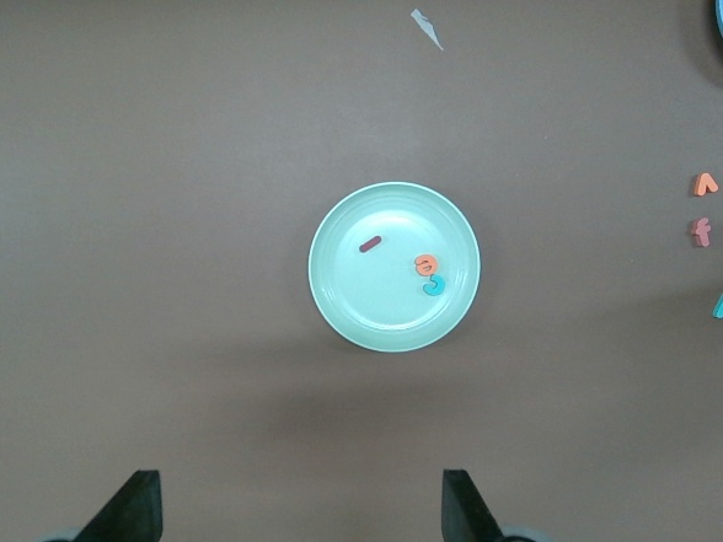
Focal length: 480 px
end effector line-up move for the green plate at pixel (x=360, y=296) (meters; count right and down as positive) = 0.04, -0.03
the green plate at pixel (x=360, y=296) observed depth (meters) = 0.57
